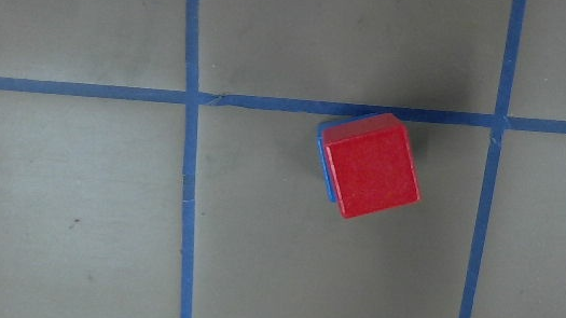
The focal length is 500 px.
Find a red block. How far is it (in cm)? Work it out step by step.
Position in the image: (369, 156)
Edge pixels: (330, 174), (410, 155)
Size in pixels = √((410 - 330)² + (174 - 155)²) = 82 px
True size ≈ 4.9 cm
Distance from the camera = focal length × true size / size in pixels = 500 × 4.9 / 82 = 29.9 cm
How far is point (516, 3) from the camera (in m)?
0.364
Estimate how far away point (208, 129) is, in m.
0.394
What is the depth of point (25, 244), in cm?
42.3
